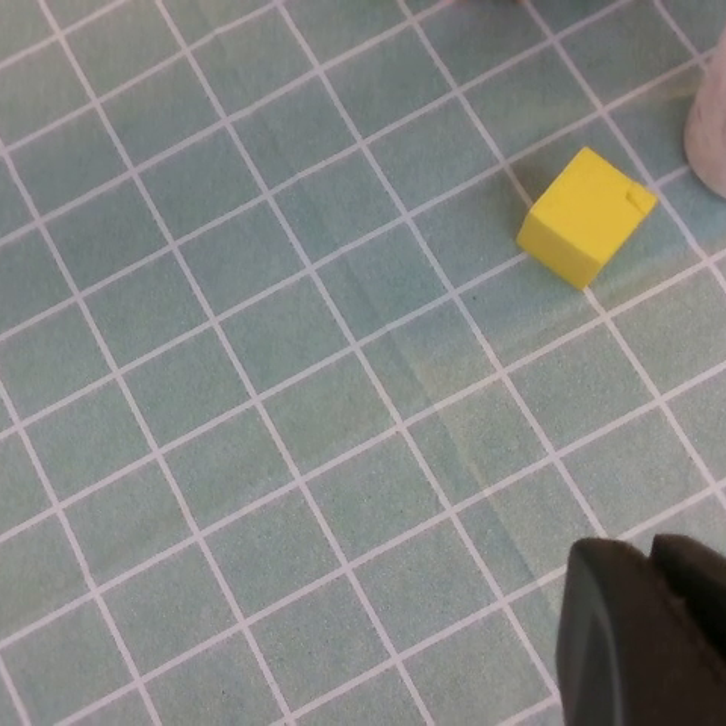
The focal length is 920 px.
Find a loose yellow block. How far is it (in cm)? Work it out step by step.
Position in the image: (586, 215)
Edges: (543, 265), (621, 173)
Span in the image = √((621 - 543)² + (265 - 173)²) = 121 px
Actual span ≈ 4.7 cm
Depth = focal length × actual span / span in the image = 920 × 4.7 / 121 = 35.7 cm
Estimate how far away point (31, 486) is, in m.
0.394
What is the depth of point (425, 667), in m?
0.363
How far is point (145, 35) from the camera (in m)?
0.433
